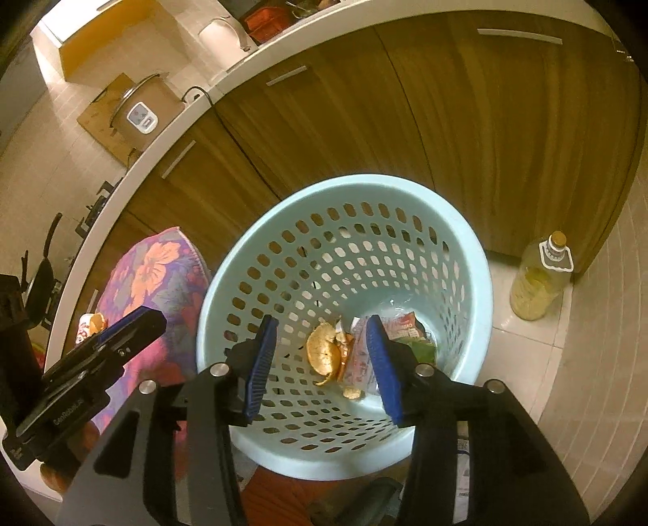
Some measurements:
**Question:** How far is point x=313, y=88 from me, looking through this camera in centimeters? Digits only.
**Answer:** 47.7

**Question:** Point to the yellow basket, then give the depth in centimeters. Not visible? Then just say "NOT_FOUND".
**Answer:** NOT_FOUND

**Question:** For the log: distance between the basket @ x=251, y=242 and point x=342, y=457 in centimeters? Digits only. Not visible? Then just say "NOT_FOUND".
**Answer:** 23.8

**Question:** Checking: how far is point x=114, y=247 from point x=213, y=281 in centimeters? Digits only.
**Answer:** 49.2

